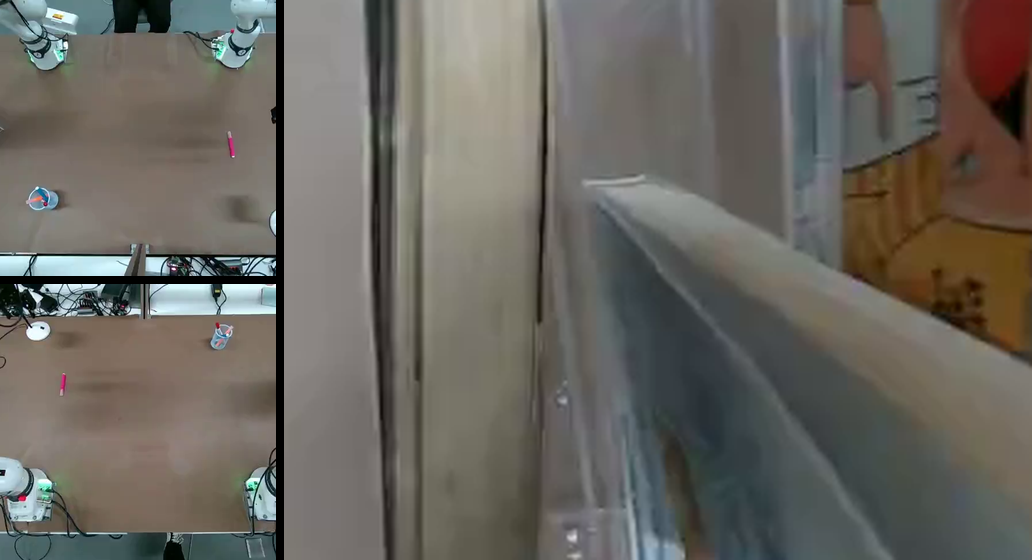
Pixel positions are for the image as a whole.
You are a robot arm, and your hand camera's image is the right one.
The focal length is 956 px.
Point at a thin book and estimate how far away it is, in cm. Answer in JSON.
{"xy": [462, 418], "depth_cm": 8.4}
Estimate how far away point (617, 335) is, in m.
0.29
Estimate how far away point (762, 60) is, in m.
0.36
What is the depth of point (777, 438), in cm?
17.9
